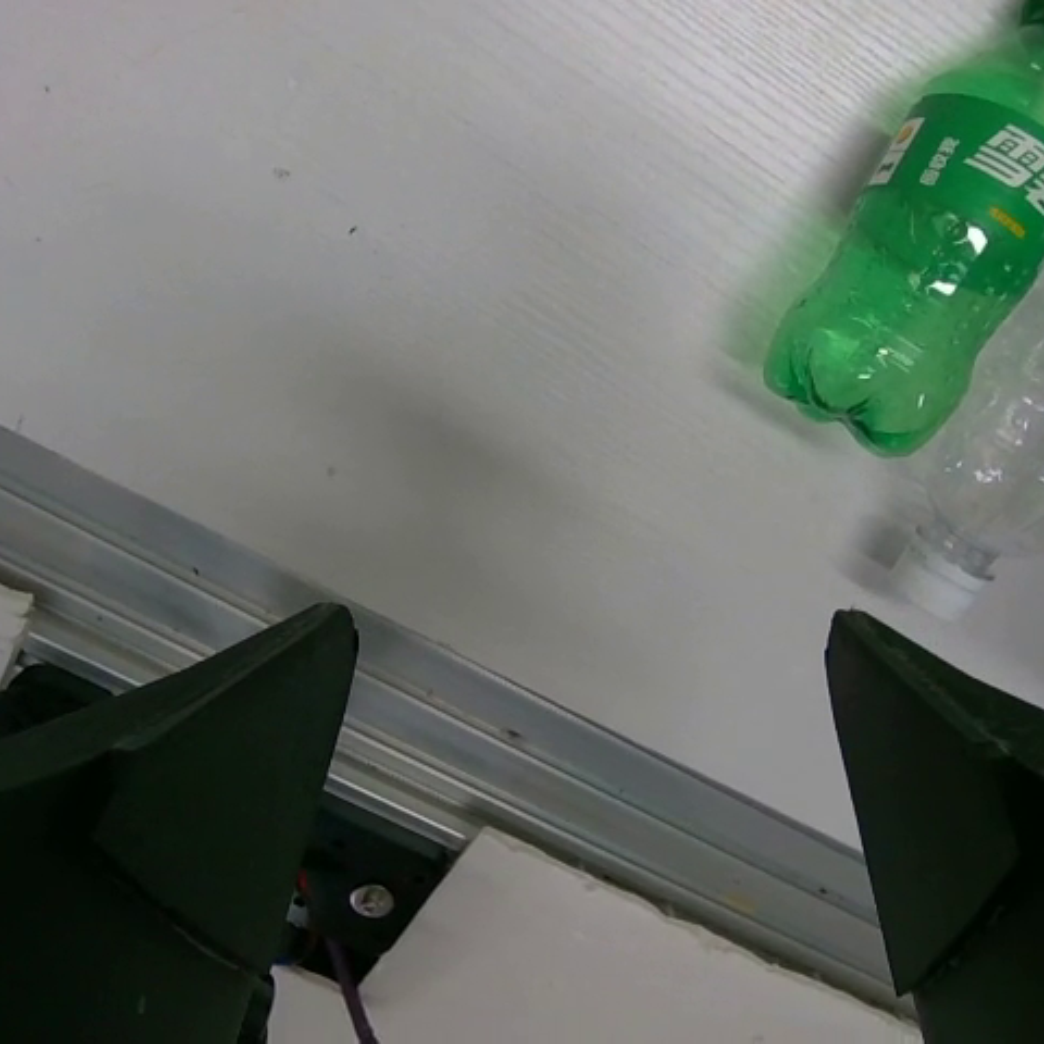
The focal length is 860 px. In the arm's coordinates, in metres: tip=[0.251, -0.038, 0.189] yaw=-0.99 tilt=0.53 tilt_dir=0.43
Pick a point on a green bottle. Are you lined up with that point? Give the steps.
Green bottle: pixel (988, 172)
Where the gripper would land: (564, 405)
Error right in the image ~ 0.119 m
Error up in the image ~ 0.080 m
Image right, in the arm's axes = (cos(yaw), sin(yaw)) = (cos(-0.99), sin(-0.99)) = (0.549, -0.836)
Image up, in the arm's axes = (-sin(yaw), cos(yaw)) = (0.836, 0.549)
Move = error right * image right + error up * image up = 0.119 * (0.549, -0.836) + 0.080 * (0.836, 0.549) = (0.132, -0.056) m
New position = tip + move = (0.251, -0.038) + (0.132, -0.056) = (0.383, -0.094) m
Length of the move = sqrt(0.132**2 + (-0.056)**2) = 0.143 m
Lined up (within 0.02 m)? 0.143 >= 0.02, so no
